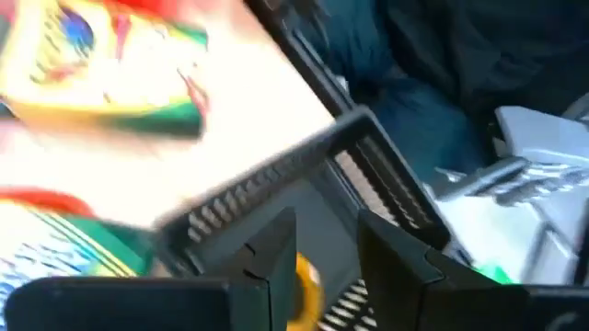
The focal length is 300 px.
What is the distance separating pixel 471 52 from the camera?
56.7cm

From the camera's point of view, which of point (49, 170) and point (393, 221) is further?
point (393, 221)

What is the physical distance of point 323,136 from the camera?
175 millimetres

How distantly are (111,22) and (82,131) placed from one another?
0.066 metres

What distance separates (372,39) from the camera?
64.6 centimetres

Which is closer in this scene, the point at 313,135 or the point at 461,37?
the point at 313,135

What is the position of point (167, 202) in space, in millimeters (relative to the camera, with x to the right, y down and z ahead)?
(-77, 20, 176)

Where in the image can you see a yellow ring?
[305,287]

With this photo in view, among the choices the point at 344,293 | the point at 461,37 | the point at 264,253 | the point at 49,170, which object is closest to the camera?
the point at 264,253

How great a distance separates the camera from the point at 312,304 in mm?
178

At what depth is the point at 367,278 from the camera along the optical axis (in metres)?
0.092

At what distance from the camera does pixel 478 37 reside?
1.802 feet

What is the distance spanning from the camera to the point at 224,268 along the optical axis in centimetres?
6.3

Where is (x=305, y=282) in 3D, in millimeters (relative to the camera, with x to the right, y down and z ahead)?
(5, 70, 184)

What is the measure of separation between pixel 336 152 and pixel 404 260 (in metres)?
0.158

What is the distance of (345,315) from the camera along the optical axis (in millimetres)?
176

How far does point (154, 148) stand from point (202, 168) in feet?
0.102

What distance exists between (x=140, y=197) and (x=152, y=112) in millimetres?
49
